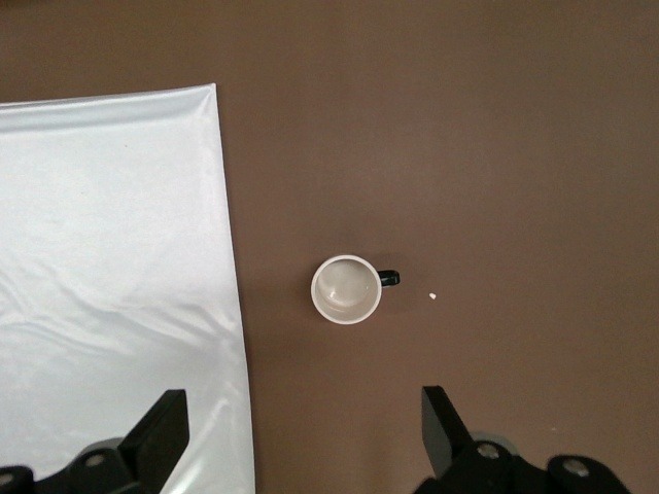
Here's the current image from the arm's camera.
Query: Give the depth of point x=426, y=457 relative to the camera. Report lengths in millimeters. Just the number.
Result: 644
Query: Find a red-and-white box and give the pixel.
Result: No red-and-white box visible.
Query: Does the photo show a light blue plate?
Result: No.
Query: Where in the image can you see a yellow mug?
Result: No yellow mug in this image.
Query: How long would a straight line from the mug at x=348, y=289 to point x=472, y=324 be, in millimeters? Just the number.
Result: 203
